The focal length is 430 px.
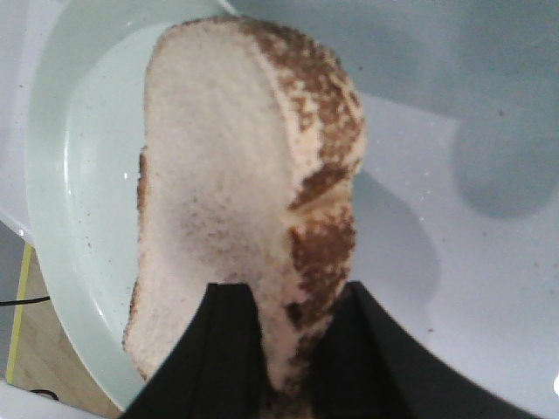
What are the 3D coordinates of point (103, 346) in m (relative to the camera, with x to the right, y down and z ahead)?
(-0.089, 0.076, 0.222)

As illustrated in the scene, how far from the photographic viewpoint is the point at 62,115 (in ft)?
0.725

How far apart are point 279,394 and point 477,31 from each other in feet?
0.377

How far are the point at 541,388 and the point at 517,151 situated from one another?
0.069 m

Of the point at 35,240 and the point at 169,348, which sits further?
the point at 35,240

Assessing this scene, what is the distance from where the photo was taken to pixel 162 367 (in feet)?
0.305

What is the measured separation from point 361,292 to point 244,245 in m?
0.033

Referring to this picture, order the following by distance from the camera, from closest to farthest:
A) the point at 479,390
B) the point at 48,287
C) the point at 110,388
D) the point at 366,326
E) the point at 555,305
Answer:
the point at 479,390
the point at 366,326
the point at 555,305
the point at 110,388
the point at 48,287

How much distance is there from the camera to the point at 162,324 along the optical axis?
16.0 cm

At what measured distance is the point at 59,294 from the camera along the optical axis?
231 millimetres

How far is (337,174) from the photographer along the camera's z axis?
9.2cm

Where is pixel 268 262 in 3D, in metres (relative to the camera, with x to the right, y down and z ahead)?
(-0.002, 0.015, 0.103)

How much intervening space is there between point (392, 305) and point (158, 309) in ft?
0.284

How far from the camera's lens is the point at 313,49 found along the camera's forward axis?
9.6 cm

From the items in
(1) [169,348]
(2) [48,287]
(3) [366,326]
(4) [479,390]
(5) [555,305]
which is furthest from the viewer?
(2) [48,287]

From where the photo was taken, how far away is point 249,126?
102 millimetres

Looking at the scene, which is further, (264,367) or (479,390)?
(264,367)

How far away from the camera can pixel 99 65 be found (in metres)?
0.205

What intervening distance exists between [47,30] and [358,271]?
8.63 inches

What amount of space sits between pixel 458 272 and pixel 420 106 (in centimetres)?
5.4

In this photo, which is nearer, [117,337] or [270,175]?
[270,175]

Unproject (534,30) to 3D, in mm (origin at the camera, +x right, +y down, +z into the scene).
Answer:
(71, -47, 120)

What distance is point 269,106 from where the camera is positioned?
0.305 feet
